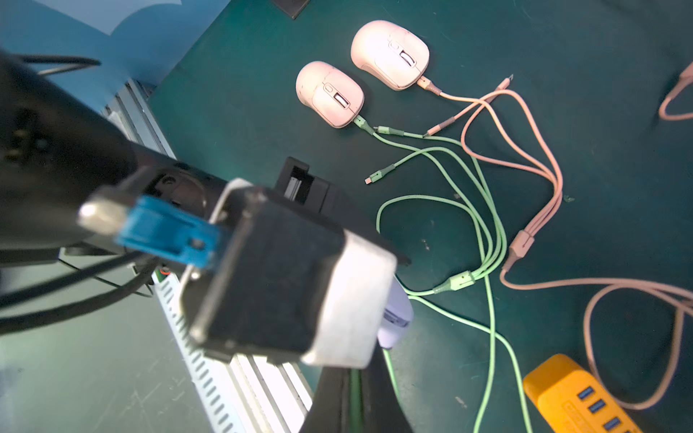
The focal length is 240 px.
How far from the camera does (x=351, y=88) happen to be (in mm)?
305

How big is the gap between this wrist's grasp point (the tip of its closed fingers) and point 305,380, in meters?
0.238

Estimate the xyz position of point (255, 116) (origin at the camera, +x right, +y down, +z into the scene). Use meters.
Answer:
(-0.141, -0.124, 0.375)

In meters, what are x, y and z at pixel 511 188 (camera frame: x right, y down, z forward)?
(0.175, -0.014, 0.259)

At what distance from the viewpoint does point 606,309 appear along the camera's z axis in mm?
220

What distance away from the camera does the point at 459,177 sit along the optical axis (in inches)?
10.86

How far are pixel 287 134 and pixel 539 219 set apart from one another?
12.49 inches

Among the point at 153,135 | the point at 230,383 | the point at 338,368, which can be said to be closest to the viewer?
the point at 338,368

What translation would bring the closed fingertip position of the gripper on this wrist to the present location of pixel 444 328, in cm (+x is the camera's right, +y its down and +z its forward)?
(10.1, 7.1, 15.7)

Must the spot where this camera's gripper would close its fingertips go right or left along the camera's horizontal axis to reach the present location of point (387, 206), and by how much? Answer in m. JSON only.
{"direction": "right", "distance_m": 0.048}

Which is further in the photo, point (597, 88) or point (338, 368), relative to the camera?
point (597, 88)

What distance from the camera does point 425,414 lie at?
0.243 metres

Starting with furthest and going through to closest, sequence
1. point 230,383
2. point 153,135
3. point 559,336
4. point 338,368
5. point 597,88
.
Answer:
point 153,135, point 230,383, point 597,88, point 559,336, point 338,368

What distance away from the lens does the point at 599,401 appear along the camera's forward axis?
0.621ft

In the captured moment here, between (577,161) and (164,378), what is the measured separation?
557mm

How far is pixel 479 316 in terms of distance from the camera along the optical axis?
0.806ft

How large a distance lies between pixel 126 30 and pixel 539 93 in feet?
2.118

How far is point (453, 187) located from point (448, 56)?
6.23 inches

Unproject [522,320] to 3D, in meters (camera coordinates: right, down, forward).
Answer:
(0.170, 0.107, 0.235)

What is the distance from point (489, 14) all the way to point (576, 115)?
153 mm

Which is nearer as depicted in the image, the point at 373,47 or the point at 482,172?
the point at 482,172

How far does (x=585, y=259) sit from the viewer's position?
231 mm

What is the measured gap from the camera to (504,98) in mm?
277

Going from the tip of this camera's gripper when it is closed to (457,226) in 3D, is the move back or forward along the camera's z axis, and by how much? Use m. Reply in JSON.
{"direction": "forward", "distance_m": 0.171}

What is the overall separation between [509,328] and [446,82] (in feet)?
0.863

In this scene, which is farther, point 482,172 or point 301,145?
point 301,145

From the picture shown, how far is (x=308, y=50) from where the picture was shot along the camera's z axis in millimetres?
369
